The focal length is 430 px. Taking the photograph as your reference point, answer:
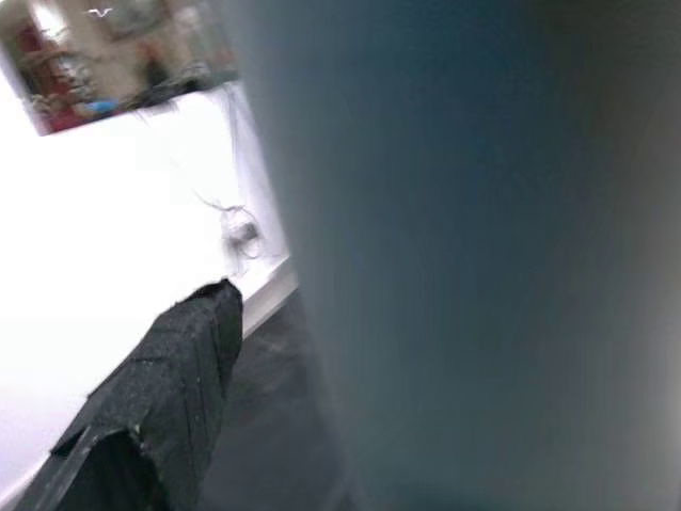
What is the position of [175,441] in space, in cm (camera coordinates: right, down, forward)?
(-2.5, 2.8, 6.7)

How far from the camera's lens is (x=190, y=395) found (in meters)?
0.072

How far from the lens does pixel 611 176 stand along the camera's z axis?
0.269 feet

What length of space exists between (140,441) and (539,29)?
0.269 feet

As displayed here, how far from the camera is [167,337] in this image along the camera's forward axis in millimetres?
81

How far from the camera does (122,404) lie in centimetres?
6.6

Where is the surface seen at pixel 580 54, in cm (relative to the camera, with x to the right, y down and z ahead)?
(3.6, -3.0, 6.5)

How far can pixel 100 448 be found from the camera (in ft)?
0.198

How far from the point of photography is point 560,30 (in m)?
0.062

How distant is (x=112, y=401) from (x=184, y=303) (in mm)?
33

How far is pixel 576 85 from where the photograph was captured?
0.069 metres

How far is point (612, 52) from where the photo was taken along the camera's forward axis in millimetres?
63

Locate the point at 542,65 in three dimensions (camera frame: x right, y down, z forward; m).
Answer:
(0.031, -0.029, 0.066)

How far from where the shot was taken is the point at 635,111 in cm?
7.1

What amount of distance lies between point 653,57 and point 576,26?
12 mm
